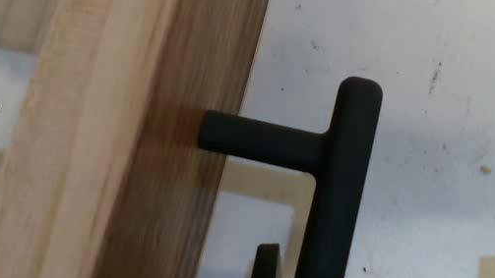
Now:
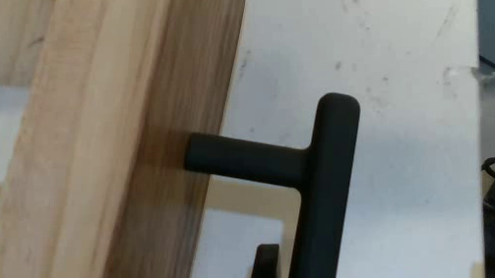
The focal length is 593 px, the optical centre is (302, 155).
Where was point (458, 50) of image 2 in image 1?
out of view
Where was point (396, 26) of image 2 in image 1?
out of view
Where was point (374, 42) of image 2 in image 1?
out of view
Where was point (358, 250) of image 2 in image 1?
out of view
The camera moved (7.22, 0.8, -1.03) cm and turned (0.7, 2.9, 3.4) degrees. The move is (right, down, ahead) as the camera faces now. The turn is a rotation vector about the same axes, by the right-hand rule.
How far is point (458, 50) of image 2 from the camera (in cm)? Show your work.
In image 1: out of view, so can't triangulate
Estimated depth ~ 28.0 cm
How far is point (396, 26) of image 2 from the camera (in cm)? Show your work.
In image 1: out of view, so can't triangulate
Estimated depth ~ 28.4 cm
